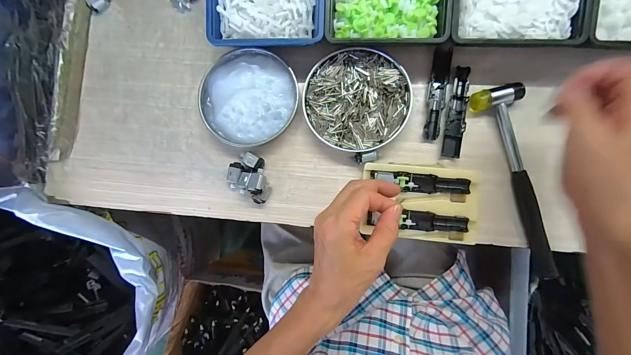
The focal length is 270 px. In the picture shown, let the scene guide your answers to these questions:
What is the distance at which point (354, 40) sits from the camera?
0.329m

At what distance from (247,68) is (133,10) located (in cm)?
21.8

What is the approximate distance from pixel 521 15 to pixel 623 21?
0.358ft

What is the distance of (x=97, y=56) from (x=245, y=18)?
9.88 inches

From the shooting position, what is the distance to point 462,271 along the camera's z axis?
425 mm

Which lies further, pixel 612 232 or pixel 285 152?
pixel 285 152

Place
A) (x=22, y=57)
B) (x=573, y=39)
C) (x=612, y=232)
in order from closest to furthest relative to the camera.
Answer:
1. (x=612, y=232)
2. (x=573, y=39)
3. (x=22, y=57)

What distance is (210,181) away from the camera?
0.381 metres

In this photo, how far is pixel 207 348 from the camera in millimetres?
712

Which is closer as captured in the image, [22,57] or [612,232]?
[612,232]

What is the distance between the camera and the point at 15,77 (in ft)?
1.188

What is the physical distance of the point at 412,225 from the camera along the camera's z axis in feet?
1.097

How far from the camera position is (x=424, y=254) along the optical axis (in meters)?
0.427

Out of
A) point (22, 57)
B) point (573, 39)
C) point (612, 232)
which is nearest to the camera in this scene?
point (612, 232)

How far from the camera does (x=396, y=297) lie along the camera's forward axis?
415 millimetres

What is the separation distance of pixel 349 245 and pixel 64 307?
454 mm

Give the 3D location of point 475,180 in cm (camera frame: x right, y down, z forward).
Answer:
(19.8, 0.4, 33.8)

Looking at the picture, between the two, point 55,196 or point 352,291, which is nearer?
point 352,291

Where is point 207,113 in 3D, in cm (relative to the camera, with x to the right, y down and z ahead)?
(-14.9, -8.8, 37.6)

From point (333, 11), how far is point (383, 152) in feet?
0.603

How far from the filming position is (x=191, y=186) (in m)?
0.380

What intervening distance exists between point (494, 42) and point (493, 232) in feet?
0.757

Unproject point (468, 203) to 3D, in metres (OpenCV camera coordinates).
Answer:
(0.189, 0.033, 0.336)
